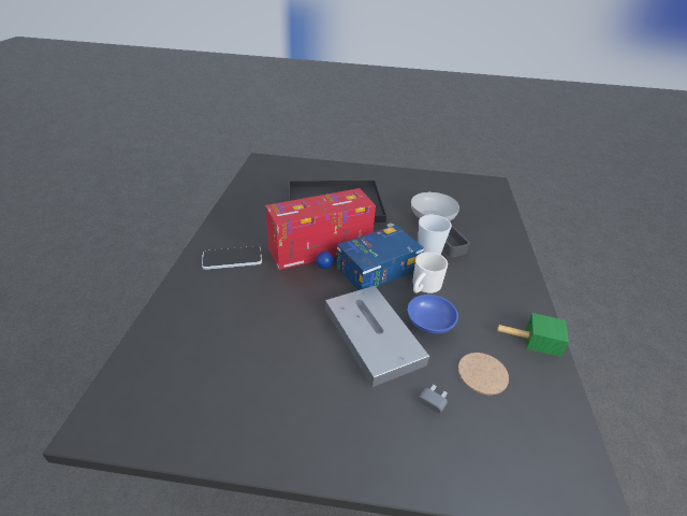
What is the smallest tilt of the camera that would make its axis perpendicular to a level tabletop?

about 52°

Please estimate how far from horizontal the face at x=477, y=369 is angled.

about 0°

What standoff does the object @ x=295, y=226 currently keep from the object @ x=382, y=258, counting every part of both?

about 1in

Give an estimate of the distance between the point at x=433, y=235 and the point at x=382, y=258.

about 5in

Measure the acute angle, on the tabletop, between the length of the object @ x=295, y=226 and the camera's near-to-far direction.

about 64°

